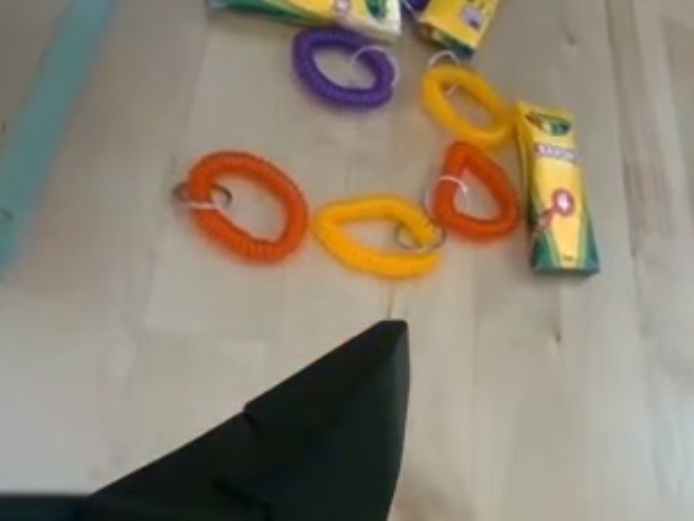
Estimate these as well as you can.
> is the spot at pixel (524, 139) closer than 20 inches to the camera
yes
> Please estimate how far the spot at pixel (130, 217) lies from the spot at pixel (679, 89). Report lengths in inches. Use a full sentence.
From the spot at pixel (130, 217) to the spot at pixel (679, 89) it is 13.6 inches.
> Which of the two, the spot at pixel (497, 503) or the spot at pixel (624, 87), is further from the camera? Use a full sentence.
Ranking the spot at pixel (497, 503) and the spot at pixel (624, 87) by depth, the farther comes out as the spot at pixel (624, 87).
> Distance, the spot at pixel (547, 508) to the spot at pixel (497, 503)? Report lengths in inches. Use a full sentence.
The spot at pixel (547, 508) and the spot at pixel (497, 503) are 1.0 inches apart.
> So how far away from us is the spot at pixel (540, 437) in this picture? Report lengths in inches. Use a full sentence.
The distance between the lens and the spot at pixel (540, 437) is 13.0 inches.
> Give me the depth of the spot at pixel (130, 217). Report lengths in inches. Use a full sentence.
From where the picture was taken, the spot at pixel (130, 217) is about 12.7 inches away.
